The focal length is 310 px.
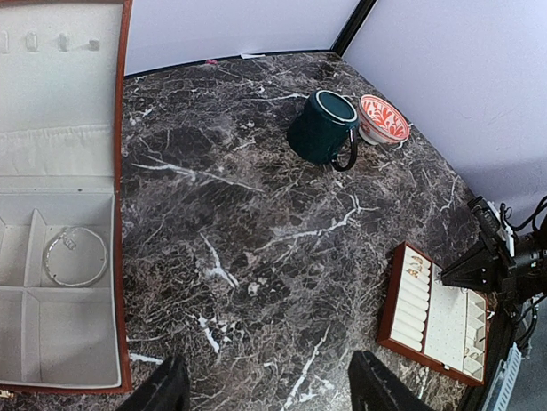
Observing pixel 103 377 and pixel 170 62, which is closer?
pixel 103 377

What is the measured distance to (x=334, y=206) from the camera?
1.413 ft

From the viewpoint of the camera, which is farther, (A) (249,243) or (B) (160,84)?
(B) (160,84)

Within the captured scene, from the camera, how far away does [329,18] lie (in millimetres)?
690

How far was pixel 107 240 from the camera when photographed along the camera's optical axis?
0.277 meters

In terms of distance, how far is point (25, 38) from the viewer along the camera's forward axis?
148 mm

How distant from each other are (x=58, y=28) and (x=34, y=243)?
7.40 inches

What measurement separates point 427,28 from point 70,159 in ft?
2.686

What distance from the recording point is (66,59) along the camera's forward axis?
17.3 cm

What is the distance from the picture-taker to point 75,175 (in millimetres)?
238

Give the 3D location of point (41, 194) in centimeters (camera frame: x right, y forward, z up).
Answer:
(-21.2, 22.2, 1.1)

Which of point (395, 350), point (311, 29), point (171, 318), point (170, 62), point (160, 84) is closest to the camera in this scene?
point (171, 318)

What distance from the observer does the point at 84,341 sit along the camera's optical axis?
219 mm

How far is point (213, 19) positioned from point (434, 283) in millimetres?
571

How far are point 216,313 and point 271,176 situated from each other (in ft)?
0.664

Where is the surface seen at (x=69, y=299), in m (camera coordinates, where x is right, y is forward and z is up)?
(-0.184, 0.224, -0.085)

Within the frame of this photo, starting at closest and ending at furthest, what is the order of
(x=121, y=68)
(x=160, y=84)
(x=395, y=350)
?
(x=121, y=68) < (x=395, y=350) < (x=160, y=84)

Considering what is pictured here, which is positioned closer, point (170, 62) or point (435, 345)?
point (435, 345)

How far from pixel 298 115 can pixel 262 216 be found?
0.172m

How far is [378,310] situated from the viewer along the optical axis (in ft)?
1.188

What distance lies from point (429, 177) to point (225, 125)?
0.434 meters

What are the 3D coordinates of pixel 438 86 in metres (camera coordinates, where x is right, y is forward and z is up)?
(0.434, 0.680, 0.310)

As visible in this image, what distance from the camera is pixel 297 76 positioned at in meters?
0.603
